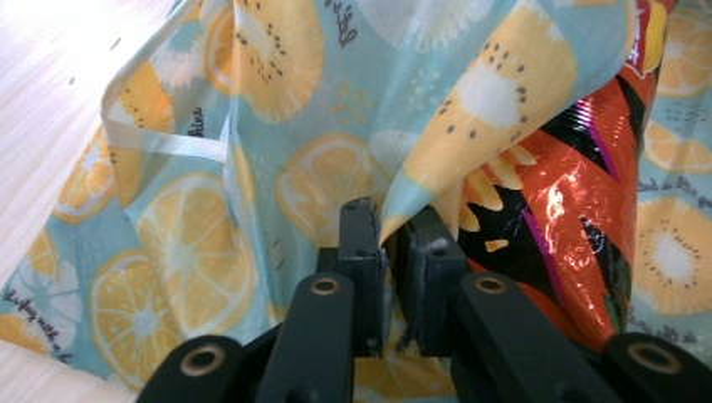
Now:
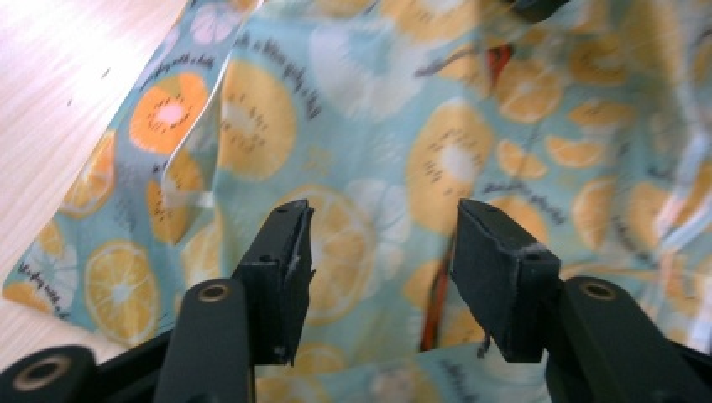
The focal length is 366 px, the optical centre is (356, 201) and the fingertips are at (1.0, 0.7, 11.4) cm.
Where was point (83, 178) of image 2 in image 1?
[86, 169]
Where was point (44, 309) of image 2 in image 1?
[39, 349]
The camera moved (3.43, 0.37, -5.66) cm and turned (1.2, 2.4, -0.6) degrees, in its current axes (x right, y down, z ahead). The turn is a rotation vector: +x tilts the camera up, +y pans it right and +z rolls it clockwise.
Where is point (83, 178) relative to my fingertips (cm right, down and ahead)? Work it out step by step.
Match in image 1: (86, 169)
Lens distortion: small, but the point shifts too little to triangulate reliably
Estimated depth ≈ 20.8 cm
Right of the camera ≈ -15.7 cm
Down from the camera ≈ -1.3 cm
From the fingertips = (right, down, depth) − fingertips = (-15.7, -1.3, 20.8) − (1.0, 0.7, 11.4) = (-16.7, -2.0, 9.4) cm
Would the fingertips close on that exact spot? no
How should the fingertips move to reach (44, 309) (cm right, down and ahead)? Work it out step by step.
Match in image 1: (39, 349)
Lens distortion: small
Without the rotation = (39, 349) rotated by (-1.2, -2.4, 0.6) degrees = (6, 360)
Parallax in y = 360 − 309 = 51 px
Pixels from centre = 360 − 201 = 159 px
Depth = (focal length × move down − pixels from centre × move ahead) / parallax = (366 × 0.37 − 159 × (-5.66)) / 51 = (135.42 − (-899.94)) / 51 = 1035.36 / 51 = 20.3 cm
Right of the camera ≈ -17.5 cm
Down from the camera ≈ 6.1 cm
From the fingertips = (right, down, depth) − fingertips = (-17.5, 6.1, 20.3) − (1.0, 0.7, 11.4) = (-18.5, 5.4, 8.9) cm
Would the fingertips close on that exact spot? no
